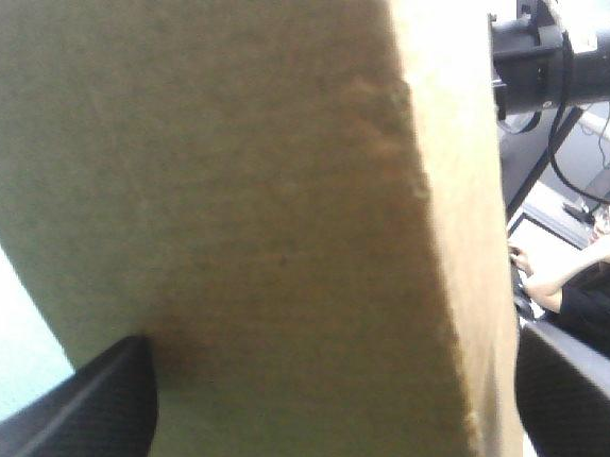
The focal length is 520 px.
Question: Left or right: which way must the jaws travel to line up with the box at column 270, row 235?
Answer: left

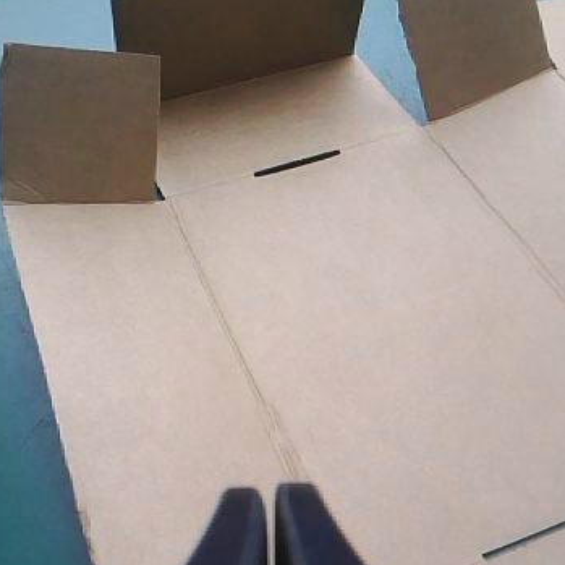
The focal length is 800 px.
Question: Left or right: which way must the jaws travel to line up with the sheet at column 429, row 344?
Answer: right

